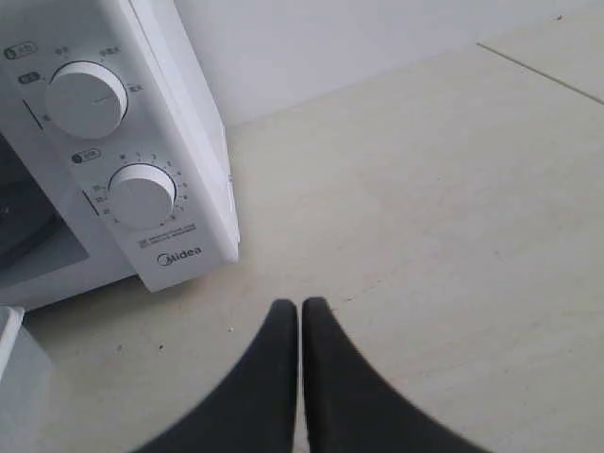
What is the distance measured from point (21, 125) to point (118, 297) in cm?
19.2

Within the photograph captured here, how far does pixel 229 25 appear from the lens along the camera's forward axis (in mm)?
598

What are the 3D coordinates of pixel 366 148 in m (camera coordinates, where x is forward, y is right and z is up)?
(0.530, 0.076, 0.067)

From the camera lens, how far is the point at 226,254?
39.1 cm

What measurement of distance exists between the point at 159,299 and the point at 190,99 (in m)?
0.178

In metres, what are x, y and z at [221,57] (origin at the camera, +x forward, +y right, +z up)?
(0.619, -0.105, 0.199)

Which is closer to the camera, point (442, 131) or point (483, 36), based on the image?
point (442, 131)

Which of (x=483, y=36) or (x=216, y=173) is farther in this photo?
(x=483, y=36)

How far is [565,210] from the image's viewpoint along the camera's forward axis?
36.9cm

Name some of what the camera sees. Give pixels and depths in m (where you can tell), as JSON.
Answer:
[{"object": "container", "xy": [12, 378]}, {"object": "table", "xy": [543, 70], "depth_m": 0.562}]

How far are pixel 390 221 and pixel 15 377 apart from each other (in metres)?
0.343

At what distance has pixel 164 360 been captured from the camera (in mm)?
358

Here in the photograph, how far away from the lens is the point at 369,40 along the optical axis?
2.125 feet

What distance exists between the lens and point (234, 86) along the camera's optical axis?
0.646m

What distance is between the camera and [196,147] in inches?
14.10

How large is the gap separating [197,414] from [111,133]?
278mm

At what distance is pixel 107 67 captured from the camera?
0.949 feet

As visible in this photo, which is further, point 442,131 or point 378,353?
point 442,131
